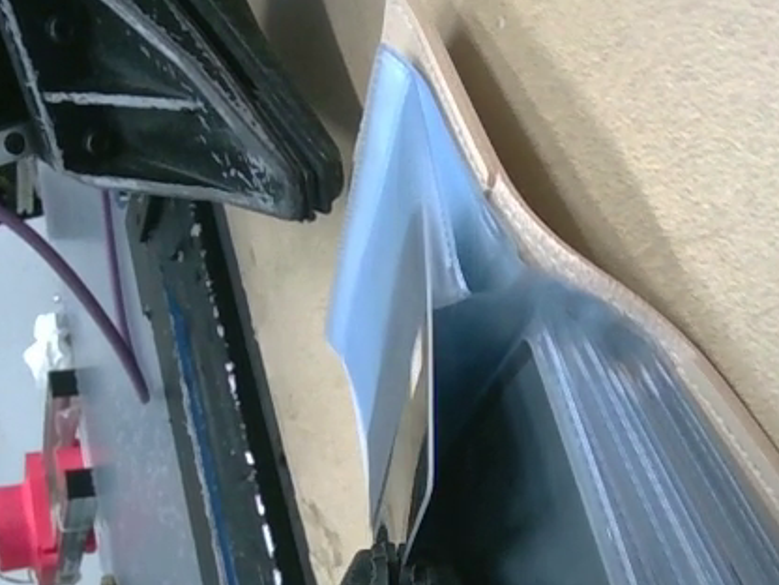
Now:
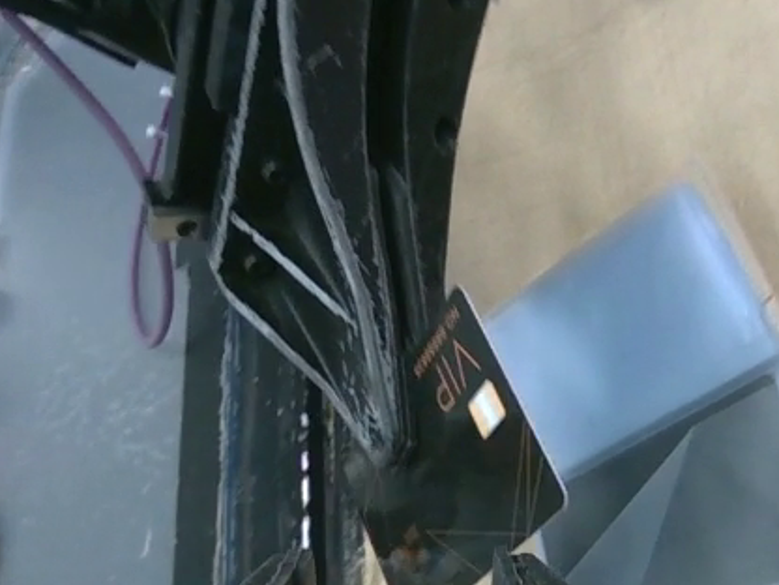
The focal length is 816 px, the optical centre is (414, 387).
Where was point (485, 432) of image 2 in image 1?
moved
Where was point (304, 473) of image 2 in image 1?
[261, 519]
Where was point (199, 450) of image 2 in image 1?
[196, 507]
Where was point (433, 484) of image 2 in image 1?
moved
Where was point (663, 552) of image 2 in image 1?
out of view
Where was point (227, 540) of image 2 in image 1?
out of view
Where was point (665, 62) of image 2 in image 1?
out of view
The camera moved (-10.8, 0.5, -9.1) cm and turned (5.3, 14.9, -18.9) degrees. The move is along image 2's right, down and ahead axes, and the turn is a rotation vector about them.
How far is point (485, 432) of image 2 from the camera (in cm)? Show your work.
In image 1: it moved, so can't triangulate
Estimated depth ≈ 17.2 cm
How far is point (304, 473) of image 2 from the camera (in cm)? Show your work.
In image 1: (261, 519)
Lens distortion: small
Without the rotation = (261, 519) rotated by (-5.3, -14.9, 18.9) degrees = (-30, 512)
Parallax in x = -30 - 304 = -334 px
Pixels from centre = -30 - 414 = -444 px
Depth = (focal length * move right - pixels from centre * move ahead) / parallax = (816 * (-10.8) - (-444) * (-9.1)) / (-334) = (-8812.8 - 4040.4) / (-334) = -12853.2 / (-334) = 38.5 cm
